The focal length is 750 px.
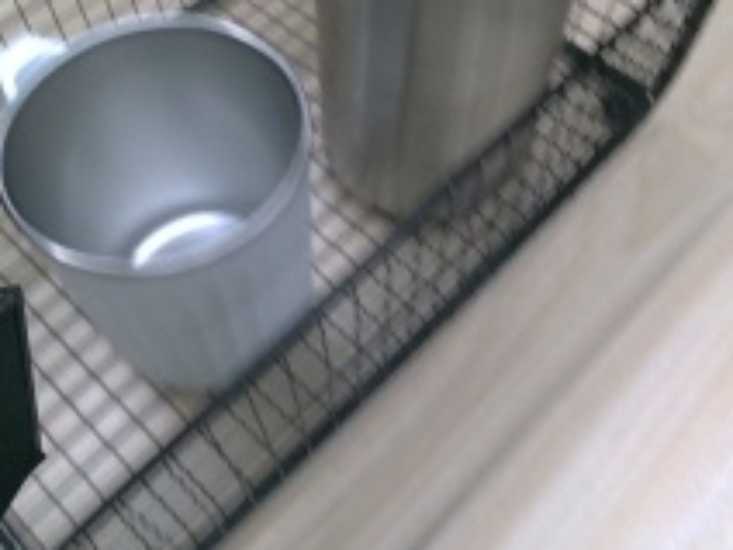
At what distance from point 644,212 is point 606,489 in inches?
4.75

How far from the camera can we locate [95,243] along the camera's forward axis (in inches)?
11.05

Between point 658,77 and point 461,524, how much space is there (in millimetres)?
211

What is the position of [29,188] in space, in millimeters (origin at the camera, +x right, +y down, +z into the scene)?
(-105, -27, 227)

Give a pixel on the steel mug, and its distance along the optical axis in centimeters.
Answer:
(160, 202), 29.8 centimeters

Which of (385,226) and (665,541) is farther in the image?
(385,226)

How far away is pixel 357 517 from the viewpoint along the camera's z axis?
10.32 inches

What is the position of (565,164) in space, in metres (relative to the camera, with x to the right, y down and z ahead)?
(0.086, -0.048, 0.331)

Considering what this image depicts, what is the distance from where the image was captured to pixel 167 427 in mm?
276

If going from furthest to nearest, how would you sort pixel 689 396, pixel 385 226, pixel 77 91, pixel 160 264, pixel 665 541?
pixel 385 226
pixel 689 396
pixel 665 541
pixel 77 91
pixel 160 264

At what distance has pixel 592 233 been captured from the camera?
318mm

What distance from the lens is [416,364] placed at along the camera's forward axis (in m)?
0.29

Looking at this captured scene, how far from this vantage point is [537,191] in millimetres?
325

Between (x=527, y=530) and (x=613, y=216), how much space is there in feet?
0.45

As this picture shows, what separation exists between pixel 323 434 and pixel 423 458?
37 millimetres

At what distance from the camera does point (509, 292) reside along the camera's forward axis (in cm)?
30.5

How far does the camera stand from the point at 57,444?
0.891 ft

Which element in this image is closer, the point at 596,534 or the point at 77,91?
the point at 77,91
